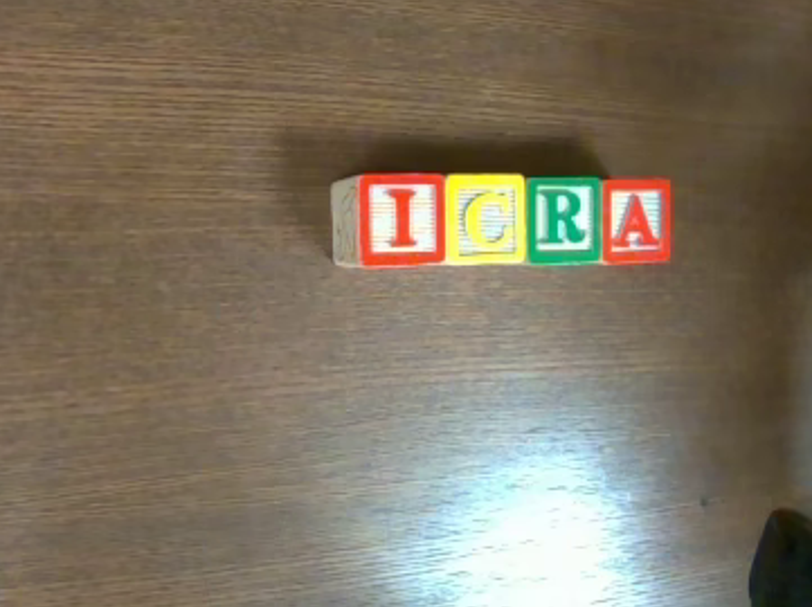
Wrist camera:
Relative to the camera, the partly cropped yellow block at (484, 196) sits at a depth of 246mm.
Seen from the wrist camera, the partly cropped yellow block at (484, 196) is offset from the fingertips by 46mm right.
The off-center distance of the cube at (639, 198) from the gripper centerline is 107mm right.
